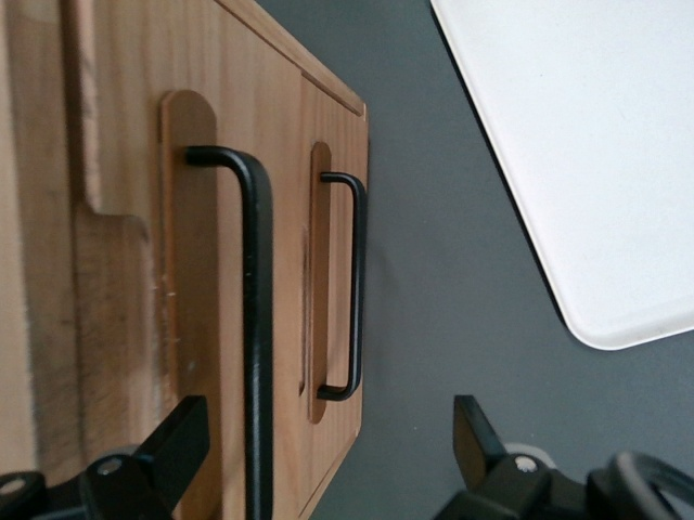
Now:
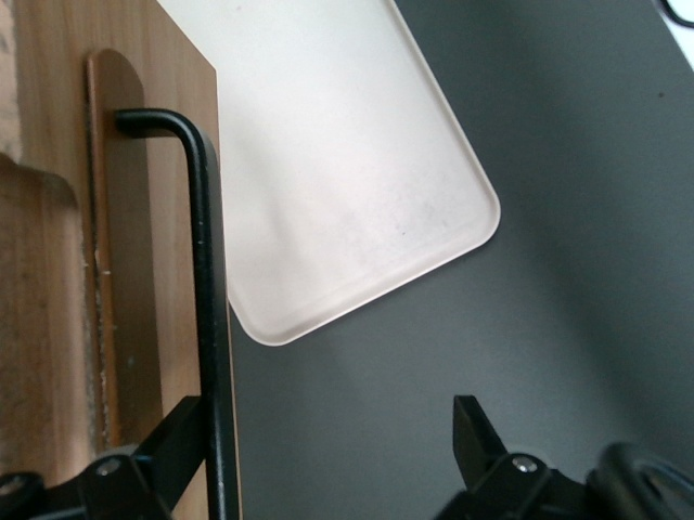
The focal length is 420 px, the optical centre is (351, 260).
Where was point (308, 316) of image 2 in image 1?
[642, 323]
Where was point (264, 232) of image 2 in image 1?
[601, 222]
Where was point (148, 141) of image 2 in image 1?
moved
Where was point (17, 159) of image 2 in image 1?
moved
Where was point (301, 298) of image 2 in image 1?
[639, 301]
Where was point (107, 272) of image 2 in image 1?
moved
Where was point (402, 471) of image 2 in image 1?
out of view
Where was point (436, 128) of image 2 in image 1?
out of view
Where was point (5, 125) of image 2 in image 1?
moved
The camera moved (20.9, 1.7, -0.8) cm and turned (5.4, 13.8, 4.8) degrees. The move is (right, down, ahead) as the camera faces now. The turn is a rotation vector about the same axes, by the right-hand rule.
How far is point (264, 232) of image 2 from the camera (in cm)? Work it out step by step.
Match in image 1: (601, 222)
Lens distortion: small
Corrected for the turn = (601, 222) rotated by (-5.4, -13.8, -4.8) degrees = (476, 249)
Disparity in x = 476 - 264 = 212 px
Pixels from centre = 476 - 351 = 125 px
Depth = (focal length · move right - pixels from centre · move ahead) / disparity = (420 · 20.9 - 125 · (-0.8)) / 212 = (8778 - (-100)) / 212 = 8878 / 212 = 41.9 cm
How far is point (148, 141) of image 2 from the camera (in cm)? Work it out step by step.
Match in image 1: it moved, so can't triangulate
Depth by eye ≈ 16.0 cm
